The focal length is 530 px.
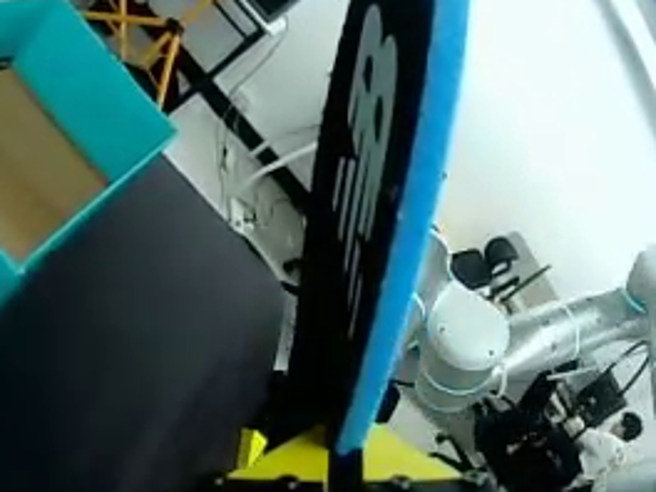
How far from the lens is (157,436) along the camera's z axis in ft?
1.910

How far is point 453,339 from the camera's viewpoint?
0.623 meters

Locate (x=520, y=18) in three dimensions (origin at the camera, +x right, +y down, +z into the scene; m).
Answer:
(1.231, -1.459, 2.980)

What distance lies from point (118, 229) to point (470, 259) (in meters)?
2.144

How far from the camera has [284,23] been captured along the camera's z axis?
3.037 metres

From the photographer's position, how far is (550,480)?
284.1 cm

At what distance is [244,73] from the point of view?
3232mm

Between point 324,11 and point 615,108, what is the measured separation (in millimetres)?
2107

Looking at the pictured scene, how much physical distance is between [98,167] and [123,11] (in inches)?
79.47

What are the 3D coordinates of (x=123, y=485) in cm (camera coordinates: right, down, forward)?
(-22.3, 26.1, 49.6)

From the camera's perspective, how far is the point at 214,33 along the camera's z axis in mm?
3075

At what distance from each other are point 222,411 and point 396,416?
8.456ft

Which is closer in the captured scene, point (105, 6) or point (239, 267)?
point (239, 267)

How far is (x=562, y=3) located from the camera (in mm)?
2917

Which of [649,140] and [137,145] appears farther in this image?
[649,140]

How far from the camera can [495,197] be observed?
352.4 cm

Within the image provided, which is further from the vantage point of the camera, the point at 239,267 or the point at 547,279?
the point at 547,279

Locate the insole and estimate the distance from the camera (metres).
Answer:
[378,177], 0.092 metres
